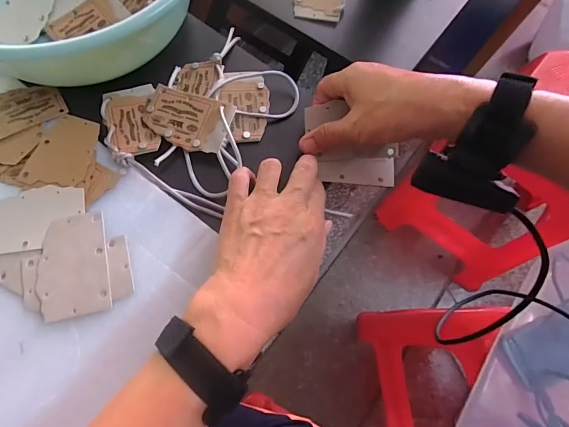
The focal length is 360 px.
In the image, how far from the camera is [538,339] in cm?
57.7

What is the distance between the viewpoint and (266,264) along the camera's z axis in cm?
24.7

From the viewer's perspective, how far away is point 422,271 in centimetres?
110.9

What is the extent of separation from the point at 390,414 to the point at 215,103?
796 millimetres

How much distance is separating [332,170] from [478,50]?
1.123 metres

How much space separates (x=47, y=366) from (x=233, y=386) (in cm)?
15.9

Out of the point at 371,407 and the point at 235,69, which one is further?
the point at 371,407

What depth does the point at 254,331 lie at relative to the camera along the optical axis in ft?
0.741

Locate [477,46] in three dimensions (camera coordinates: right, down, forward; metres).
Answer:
(0.594, -0.522, 1.201)

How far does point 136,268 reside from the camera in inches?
11.62

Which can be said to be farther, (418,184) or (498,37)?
(498,37)

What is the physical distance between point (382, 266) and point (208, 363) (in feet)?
3.194

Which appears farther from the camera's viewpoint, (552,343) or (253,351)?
(552,343)

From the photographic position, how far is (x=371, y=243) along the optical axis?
1145 millimetres

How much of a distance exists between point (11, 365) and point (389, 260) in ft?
3.317

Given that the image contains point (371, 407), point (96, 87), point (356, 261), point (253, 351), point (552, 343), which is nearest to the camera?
point (253, 351)

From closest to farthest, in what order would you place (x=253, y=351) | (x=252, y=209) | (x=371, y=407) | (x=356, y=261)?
1. (x=253, y=351)
2. (x=252, y=209)
3. (x=371, y=407)
4. (x=356, y=261)

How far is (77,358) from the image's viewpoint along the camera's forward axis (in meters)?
0.268

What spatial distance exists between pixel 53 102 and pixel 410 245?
1008 millimetres

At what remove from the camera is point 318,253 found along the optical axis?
0.272 meters

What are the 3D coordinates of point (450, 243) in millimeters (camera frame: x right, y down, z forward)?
(461, 83, 1087)

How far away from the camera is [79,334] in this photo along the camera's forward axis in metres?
0.273

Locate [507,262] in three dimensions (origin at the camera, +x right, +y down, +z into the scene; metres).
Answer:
(0.567, 0.125, 1.008)
